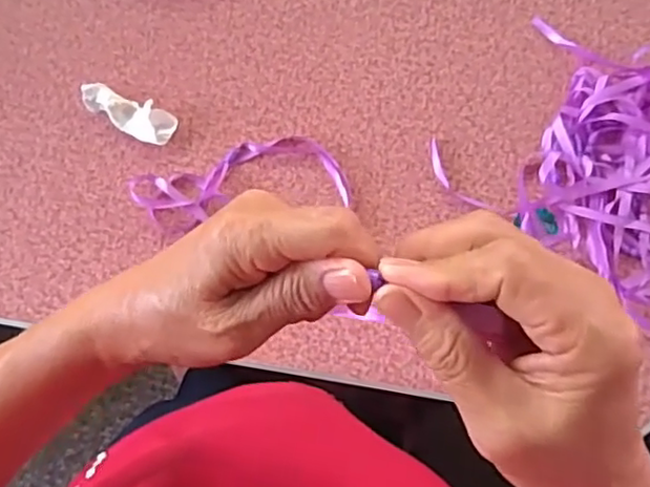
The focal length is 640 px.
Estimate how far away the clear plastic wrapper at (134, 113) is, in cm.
69.4
